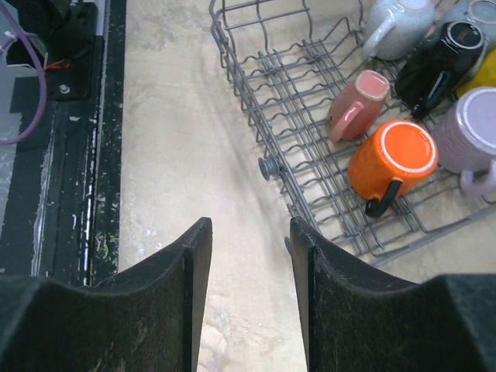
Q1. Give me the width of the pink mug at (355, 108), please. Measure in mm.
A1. Maybe 63 mm.

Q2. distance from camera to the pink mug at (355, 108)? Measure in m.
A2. The depth is 0.394 m.

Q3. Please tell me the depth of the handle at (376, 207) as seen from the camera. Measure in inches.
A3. Looks like 15.1 in.

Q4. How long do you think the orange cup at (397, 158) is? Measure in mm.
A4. I'd put the orange cup at (397, 158) at 115 mm.

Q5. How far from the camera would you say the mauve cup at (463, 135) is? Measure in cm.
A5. About 38.5 cm.

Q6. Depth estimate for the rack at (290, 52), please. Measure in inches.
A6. I'd say 20.6 in.

